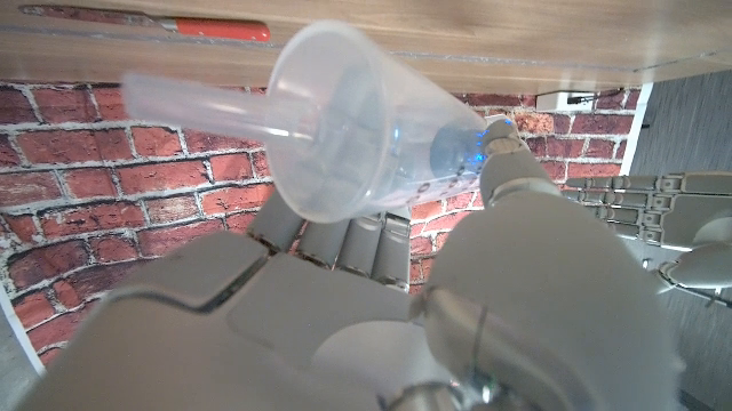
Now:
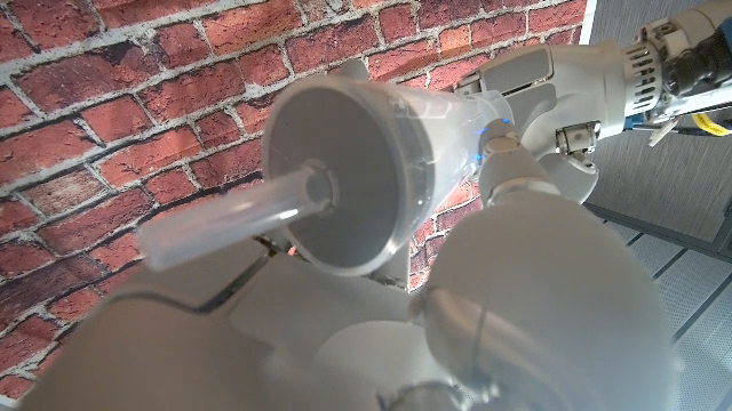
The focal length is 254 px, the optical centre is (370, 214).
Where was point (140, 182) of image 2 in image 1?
[224, 215]
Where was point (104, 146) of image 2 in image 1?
[213, 183]
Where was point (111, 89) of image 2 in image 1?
[236, 147]
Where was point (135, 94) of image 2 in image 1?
[250, 153]
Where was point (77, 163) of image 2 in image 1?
[190, 191]
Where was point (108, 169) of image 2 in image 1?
[207, 200]
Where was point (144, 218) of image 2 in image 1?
hidden
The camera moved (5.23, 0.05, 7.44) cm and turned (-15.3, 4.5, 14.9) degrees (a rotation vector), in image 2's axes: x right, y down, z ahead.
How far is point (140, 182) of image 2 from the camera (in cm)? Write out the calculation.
In image 1: (224, 215)
Lens distortion: small
Corrected for the turn = (224, 215) rotated by (15.3, -4.5, -14.9) degrees = (190, 188)
Disparity in x = 190 - 140 = 50 px
Pixels from centre = 190 - 370 = -180 px
Depth = (focal length * move right - pixels from centre * move ahead) / disparity = (254 * 5.23 - (-180) * 7.44) / 50 = (1328.42 - (-1339.2)) / 50 = 2667.62 / 50 = 53.4 cm
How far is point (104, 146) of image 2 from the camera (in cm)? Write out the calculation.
In image 1: (213, 183)
Lens distortion: small
Corrected for the turn = (213, 183) rotated by (15.3, -4.5, -14.9) degrees = (163, 157)
Disparity in x = 163 - 104 = 59 px
Pixels from centre = 163 - 370 = -207 px
Depth = (focal length * move right - pixels from centre * move ahead) / disparity = (254 * 5.23 - (-207) * 7.44) / 59 = (1328.42 - (-1540.08)) / 59 = 2868.5 / 59 = 48.6 cm
